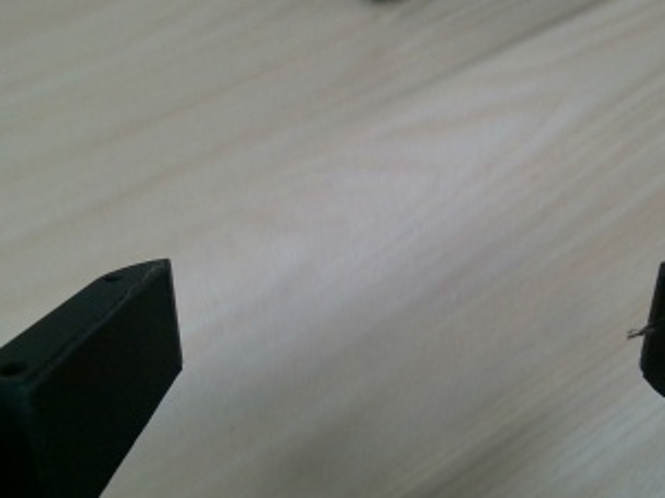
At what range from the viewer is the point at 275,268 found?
15.4cm

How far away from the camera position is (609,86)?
0.171 meters

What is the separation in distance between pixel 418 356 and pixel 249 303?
0.178 feet

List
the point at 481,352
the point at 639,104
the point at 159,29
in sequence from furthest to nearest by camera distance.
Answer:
1. the point at 159,29
2. the point at 639,104
3. the point at 481,352

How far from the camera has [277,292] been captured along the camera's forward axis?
5.92 inches

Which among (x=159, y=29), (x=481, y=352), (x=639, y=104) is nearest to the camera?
(x=481, y=352)

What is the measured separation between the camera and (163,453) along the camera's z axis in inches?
5.23

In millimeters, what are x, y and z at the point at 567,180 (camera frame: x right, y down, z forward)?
(79, -23, 155)

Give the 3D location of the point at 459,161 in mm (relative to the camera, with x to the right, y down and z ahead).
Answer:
(45, -31, 164)

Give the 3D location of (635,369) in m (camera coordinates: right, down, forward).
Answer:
(0.083, 0.033, 0.124)

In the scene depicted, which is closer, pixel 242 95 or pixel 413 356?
pixel 413 356

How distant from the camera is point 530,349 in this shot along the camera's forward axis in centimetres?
13.1

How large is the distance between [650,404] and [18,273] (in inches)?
7.81

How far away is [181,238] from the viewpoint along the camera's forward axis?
16.5 cm

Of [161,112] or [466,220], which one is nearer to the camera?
[466,220]

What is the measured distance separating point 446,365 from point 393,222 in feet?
0.161

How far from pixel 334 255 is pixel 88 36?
163 millimetres

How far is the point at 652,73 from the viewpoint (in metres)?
0.171

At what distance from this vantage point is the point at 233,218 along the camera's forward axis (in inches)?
6.52

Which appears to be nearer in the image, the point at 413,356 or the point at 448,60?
the point at 413,356

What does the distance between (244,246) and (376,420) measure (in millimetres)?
70

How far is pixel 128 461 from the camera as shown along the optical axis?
133 millimetres

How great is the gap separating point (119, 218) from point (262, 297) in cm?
6.2
